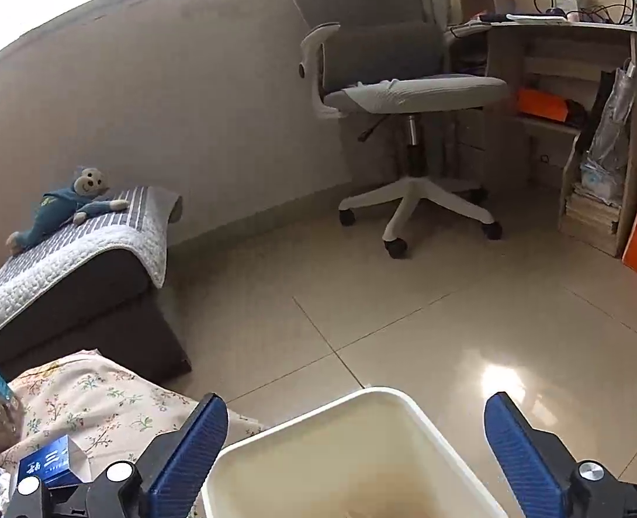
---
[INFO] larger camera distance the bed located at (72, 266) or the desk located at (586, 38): The desk.
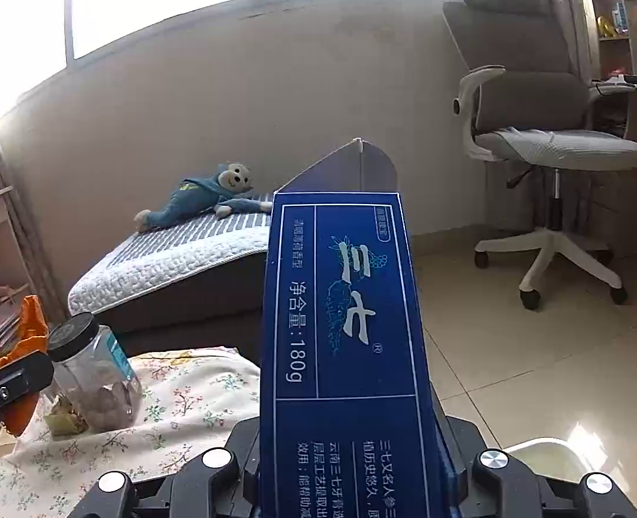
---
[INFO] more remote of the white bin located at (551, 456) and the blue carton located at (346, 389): The white bin.
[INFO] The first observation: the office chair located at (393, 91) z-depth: 78cm.
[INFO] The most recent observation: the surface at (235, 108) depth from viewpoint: 115cm.
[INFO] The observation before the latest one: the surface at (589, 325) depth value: 64cm.
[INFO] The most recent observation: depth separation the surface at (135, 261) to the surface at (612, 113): 22cm.
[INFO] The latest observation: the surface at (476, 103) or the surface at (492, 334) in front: The surface at (492, 334).
